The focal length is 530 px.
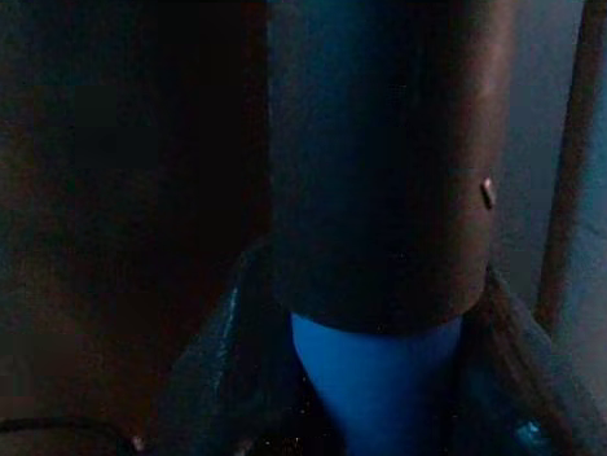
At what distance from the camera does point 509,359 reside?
0.203 ft

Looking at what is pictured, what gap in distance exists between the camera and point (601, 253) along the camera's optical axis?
1.907 ft

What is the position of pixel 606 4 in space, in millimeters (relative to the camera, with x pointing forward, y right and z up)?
(469, 276, 204)

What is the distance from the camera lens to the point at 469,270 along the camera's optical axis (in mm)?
61

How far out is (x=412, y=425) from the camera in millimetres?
64

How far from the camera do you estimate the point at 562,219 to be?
1.787 feet

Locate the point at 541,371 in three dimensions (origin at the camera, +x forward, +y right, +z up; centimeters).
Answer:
(6.2, 2.8, -1.7)

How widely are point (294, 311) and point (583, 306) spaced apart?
646 millimetres

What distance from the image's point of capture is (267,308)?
0.067 metres

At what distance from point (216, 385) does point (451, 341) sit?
28 millimetres

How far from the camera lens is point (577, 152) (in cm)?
51.3

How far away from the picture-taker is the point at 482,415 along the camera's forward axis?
0.203 ft

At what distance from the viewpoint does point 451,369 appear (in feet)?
0.213

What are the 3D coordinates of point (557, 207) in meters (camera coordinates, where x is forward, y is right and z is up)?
(0.538, 0.264, 0.021)
